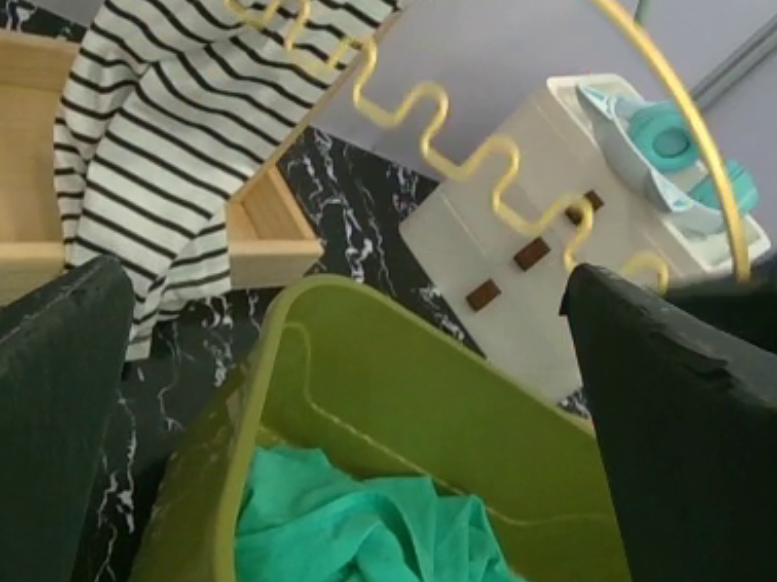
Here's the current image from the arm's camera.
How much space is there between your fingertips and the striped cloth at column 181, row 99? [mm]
The fingertips are 412 millimetres from the striped cloth at column 181, row 99.
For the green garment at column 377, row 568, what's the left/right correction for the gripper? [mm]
Probably 9 millimetres to the right.
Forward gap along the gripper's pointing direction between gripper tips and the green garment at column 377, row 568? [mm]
The green garment at column 377, row 568 is 39 millimetres ahead.
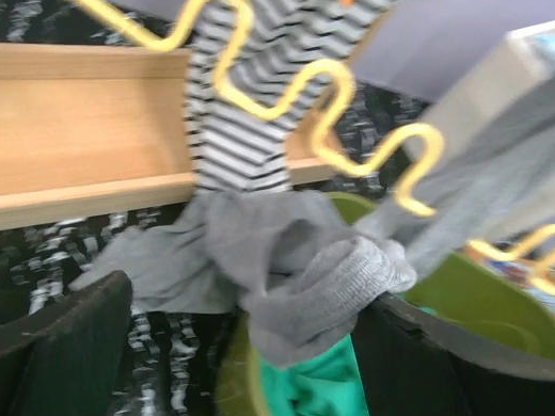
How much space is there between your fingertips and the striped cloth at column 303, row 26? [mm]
The fingertips are 346 millimetres from the striped cloth at column 303, row 26.
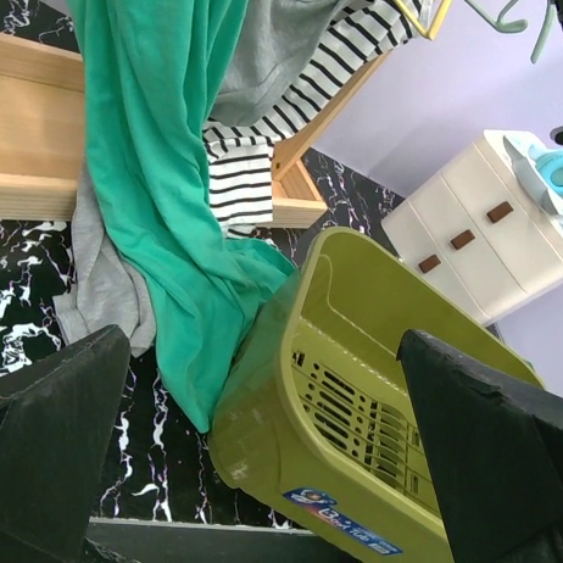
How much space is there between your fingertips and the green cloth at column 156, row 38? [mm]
The fingertips are 315 millimetres from the green cloth at column 156, row 38.
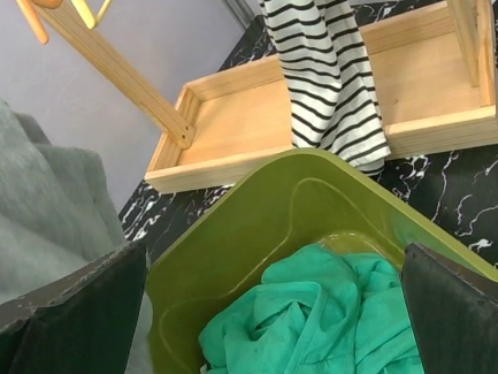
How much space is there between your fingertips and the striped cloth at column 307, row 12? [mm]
The fingertips are 369 millimetres from the striped cloth at column 307, row 12.
